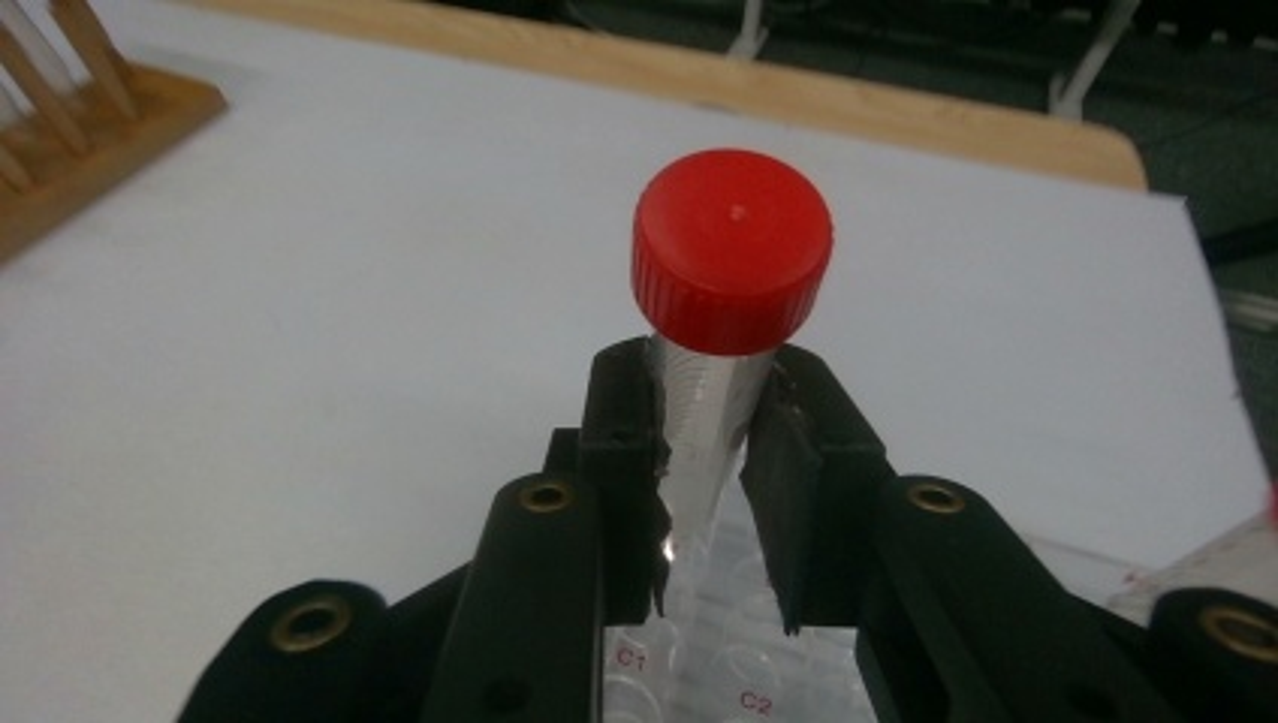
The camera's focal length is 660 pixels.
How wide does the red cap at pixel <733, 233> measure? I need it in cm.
approximately 1.9 cm
